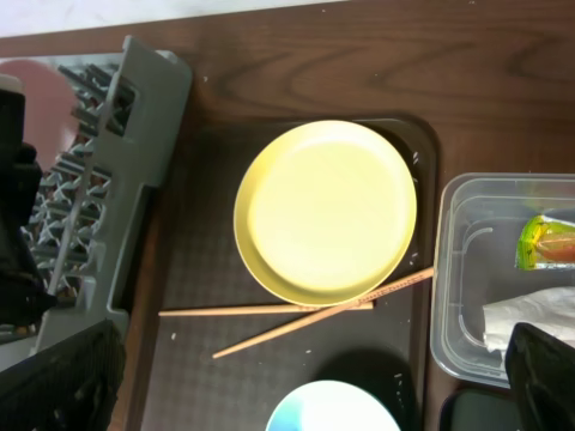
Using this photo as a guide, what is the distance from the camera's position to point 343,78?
1.380ft

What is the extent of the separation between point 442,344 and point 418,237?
0.09 meters

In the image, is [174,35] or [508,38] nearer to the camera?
[508,38]

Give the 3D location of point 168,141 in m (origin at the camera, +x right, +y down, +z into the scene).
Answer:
(-0.144, -0.090, 0.483)

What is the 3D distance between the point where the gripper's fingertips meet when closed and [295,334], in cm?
29.3

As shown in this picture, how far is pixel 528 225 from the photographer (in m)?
0.29

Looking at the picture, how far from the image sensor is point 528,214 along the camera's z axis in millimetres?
313

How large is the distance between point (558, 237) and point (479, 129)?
122mm

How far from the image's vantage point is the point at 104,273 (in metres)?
0.43

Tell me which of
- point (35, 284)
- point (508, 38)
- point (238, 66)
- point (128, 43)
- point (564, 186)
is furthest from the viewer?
point (238, 66)

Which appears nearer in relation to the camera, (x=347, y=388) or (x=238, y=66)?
(x=347, y=388)

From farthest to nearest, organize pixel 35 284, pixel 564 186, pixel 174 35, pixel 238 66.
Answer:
pixel 174 35 > pixel 238 66 > pixel 564 186 > pixel 35 284

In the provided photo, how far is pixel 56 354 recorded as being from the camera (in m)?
0.08

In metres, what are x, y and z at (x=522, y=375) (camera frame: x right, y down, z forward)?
(0.054, 0.037, 0.086)

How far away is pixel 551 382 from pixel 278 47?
45.9 cm

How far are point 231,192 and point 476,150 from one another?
257mm

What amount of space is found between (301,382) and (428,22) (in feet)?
1.26

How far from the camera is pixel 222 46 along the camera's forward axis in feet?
1.64

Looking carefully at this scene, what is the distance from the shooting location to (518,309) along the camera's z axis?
28.5cm

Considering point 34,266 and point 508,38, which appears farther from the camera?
point 508,38

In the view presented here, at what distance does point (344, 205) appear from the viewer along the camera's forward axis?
38.6cm

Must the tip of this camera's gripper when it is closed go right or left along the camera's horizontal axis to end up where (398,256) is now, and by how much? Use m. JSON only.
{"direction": "right", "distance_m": 0.095}

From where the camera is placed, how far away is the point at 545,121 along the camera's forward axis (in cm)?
33.0

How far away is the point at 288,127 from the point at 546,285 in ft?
0.95

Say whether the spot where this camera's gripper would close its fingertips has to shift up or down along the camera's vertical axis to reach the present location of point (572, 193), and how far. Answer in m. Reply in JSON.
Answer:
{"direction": "up", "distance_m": 0.053}

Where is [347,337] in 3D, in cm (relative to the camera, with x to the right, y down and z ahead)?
(5.6, 11.2, 35.6)

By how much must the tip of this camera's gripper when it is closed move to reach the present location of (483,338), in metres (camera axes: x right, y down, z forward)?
(0.154, 0.066, 0.212)
